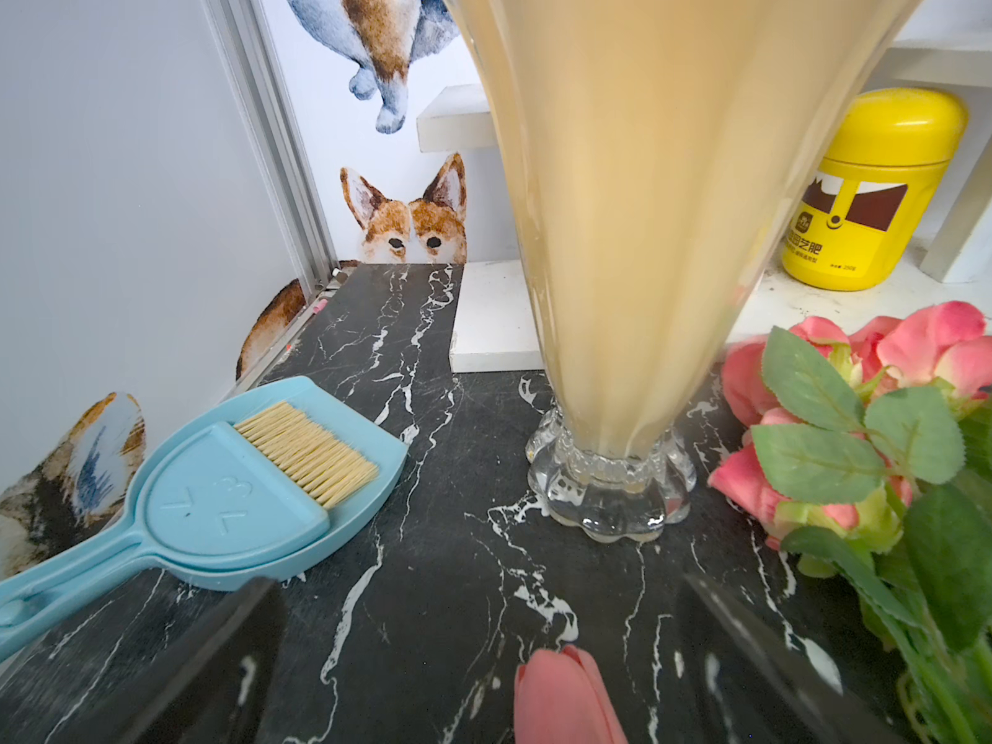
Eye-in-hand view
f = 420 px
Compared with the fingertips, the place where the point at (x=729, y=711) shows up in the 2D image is lower.
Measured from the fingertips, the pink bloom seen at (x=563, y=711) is 3 in away.
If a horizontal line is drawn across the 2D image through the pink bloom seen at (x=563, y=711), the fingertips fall above it.
